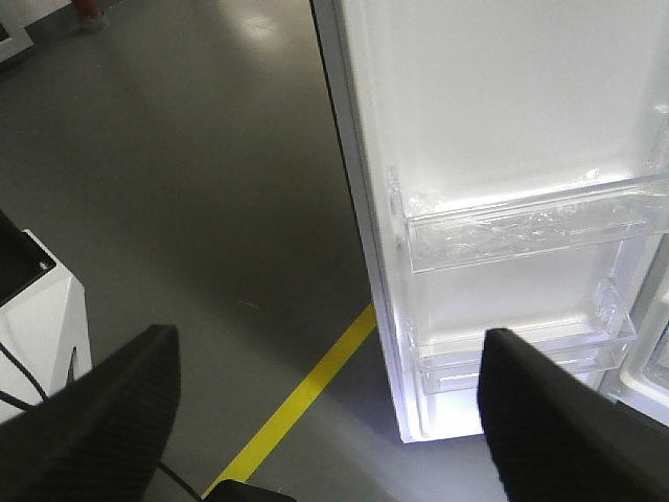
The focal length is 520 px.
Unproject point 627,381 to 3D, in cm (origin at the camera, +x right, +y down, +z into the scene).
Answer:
(48.8, 24.1, 85.8)

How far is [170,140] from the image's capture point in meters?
2.155

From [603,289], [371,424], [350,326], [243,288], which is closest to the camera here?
[603,289]

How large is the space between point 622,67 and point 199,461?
3.579 feet

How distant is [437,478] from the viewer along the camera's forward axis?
1049 mm

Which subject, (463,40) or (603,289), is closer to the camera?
(463,40)

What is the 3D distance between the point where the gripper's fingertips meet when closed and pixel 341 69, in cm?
33.9

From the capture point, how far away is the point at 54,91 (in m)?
2.755

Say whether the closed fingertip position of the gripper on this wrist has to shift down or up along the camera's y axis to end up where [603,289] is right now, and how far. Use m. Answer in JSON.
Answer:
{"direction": "down", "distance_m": 0.042}

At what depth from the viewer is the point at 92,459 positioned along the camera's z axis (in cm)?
7.9

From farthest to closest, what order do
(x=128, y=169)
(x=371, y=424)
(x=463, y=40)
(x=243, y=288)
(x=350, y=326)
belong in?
1. (x=128, y=169)
2. (x=243, y=288)
3. (x=350, y=326)
4. (x=371, y=424)
5. (x=463, y=40)

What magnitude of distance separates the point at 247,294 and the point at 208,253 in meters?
0.243

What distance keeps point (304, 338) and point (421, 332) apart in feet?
2.049

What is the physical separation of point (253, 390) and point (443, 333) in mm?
647

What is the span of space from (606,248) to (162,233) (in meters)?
1.426

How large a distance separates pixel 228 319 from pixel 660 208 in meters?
1.115

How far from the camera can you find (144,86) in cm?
256.1

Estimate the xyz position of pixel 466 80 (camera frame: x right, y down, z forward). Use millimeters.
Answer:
(120, -137, 460)

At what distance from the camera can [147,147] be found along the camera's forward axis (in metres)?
2.149

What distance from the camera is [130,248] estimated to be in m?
1.728

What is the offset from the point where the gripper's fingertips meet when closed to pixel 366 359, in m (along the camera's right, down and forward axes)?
(0.084, 0.270, 1.126)

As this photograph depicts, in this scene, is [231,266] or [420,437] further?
[231,266]

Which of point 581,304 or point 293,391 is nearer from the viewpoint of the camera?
point 581,304

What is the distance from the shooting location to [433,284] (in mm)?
670

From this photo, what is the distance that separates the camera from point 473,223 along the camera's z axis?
53.3cm

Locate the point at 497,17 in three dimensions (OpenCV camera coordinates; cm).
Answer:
(13.4, -17.7, 42.2)

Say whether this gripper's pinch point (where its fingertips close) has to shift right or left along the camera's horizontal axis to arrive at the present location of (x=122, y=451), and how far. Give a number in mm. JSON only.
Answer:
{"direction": "left", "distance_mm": 36}
